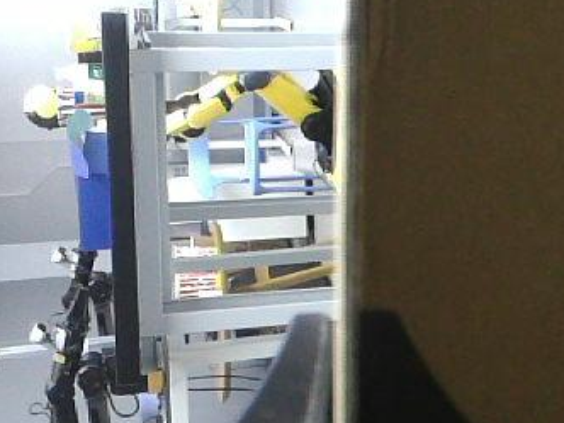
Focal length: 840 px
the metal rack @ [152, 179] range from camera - 1.51 meters.
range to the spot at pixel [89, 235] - 1.78 meters.
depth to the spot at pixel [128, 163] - 1.49 meters.
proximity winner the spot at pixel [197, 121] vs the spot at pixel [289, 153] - The spot at pixel [197, 121].
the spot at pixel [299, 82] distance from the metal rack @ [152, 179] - 1.47 meters.
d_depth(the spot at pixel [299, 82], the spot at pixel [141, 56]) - 1.43 meters.
